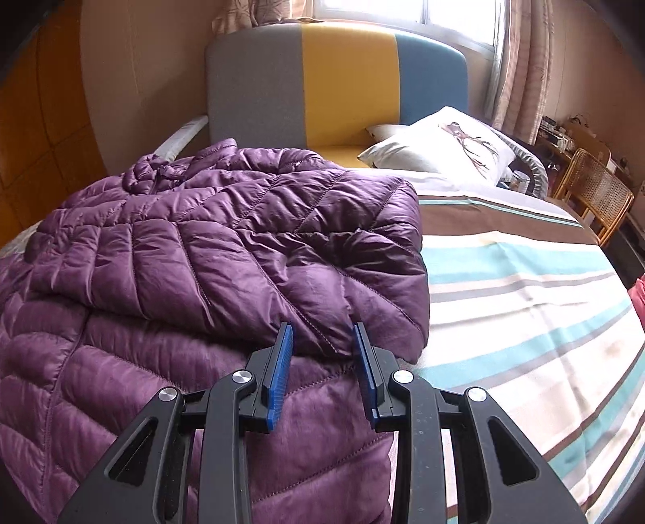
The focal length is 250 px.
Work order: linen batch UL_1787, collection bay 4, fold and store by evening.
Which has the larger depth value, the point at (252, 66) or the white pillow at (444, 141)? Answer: the point at (252, 66)
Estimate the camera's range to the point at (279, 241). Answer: 163 mm
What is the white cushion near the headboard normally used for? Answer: Resting the head on
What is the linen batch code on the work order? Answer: UL_1787
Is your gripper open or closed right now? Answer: It's open
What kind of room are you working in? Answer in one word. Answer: Bedroom
